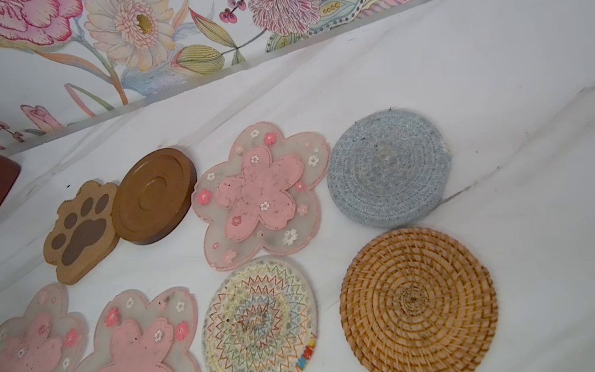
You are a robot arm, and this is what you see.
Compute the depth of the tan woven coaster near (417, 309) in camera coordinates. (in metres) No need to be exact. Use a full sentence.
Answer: Along the camera's viewing axis, the tan woven coaster near (417, 309) is 0.22 metres out.
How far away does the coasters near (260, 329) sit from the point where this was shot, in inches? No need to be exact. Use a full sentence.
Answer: The camera sees the coasters near (260, 329) at a depth of 10 inches.
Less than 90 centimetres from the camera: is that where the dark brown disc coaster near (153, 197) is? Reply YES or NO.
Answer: YES
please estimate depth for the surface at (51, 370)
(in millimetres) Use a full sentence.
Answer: The z-distance from the camera to the surface at (51, 370) is 343 millimetres.
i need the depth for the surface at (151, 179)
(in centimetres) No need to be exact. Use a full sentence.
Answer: The surface at (151, 179) is at a depth of 40 centimetres.
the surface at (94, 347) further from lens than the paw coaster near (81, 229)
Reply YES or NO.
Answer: NO
